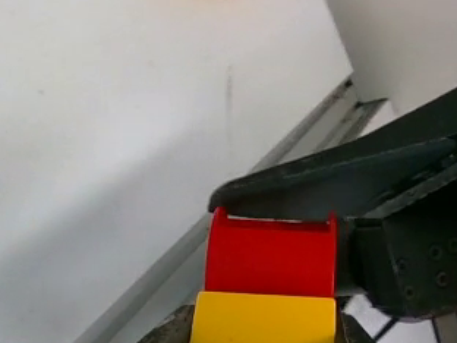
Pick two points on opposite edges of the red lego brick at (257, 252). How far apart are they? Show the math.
Real size ~ 3.1 cm
Endpoints: (209, 249), (334, 257)
Apparent size = sqrt((334 - 209)**2 + (257 - 249)**2) = 125 px
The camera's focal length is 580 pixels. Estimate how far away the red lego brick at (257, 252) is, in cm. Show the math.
Distance = focal length * real size / apparent size = 580 * 3.1 / 125 = 14.4 cm
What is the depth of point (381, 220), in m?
0.217
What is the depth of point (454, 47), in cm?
66.3
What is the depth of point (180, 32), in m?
0.464
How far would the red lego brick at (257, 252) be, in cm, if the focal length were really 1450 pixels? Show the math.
Distance = focal length * real size / apparent size = 1450 * 3.1 / 125 = 36.0 cm
